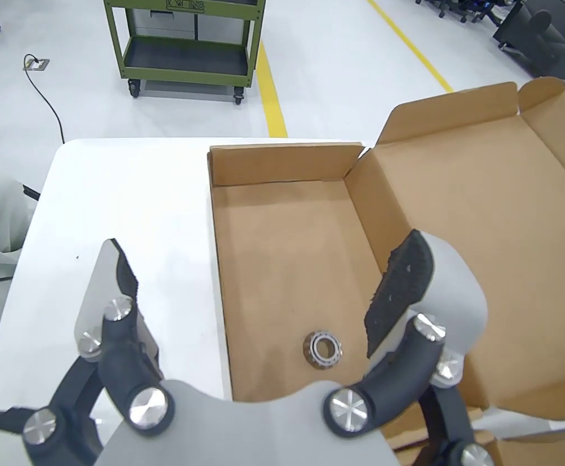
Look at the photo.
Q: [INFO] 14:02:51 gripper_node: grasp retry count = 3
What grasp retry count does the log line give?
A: The log line gives a grasp retry count of 3.
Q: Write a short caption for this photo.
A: Gripper above a metal ring in a cardboard box
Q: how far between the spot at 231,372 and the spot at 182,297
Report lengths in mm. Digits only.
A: 95
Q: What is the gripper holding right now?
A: Nothing, its fingers are open.
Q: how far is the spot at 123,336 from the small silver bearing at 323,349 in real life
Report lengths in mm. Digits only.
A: 243
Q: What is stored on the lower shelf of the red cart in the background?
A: The cart is green, and that shelf looks empty.
